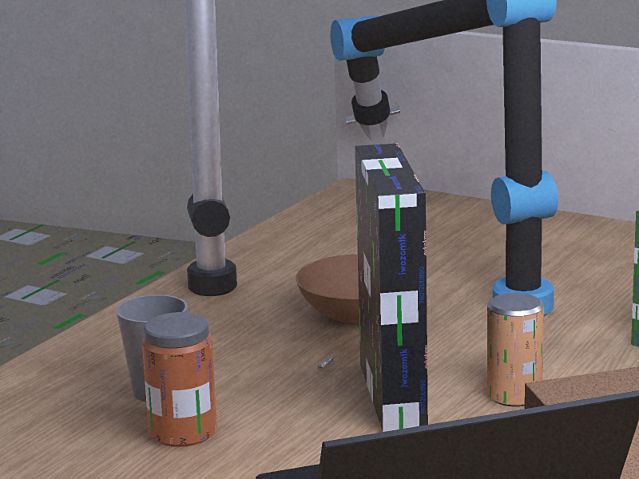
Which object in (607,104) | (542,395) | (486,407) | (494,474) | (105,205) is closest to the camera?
(494,474)

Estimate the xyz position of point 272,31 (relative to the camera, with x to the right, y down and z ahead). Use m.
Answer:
(-0.135, -0.602, 4.682)

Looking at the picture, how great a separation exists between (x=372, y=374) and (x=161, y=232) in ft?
10.478

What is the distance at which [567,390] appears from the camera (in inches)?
71.08

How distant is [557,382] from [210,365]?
392 mm

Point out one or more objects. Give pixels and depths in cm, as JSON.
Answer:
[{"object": "jar", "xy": [180, 379], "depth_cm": 180.9}]

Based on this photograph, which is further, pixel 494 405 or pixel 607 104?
pixel 607 104

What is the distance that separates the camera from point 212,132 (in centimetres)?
220.8

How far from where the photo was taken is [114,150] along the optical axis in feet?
16.486

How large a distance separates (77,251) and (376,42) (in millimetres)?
2707

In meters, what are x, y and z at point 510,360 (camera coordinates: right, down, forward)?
(0.223, 0.141, 1.890)

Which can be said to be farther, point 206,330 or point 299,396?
point 299,396

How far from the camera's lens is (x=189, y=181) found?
4.957m

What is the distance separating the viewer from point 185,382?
1.811 m

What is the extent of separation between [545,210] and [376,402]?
396 mm

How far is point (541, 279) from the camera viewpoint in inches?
85.57

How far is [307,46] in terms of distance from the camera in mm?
4656

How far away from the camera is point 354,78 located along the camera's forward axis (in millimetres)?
2546
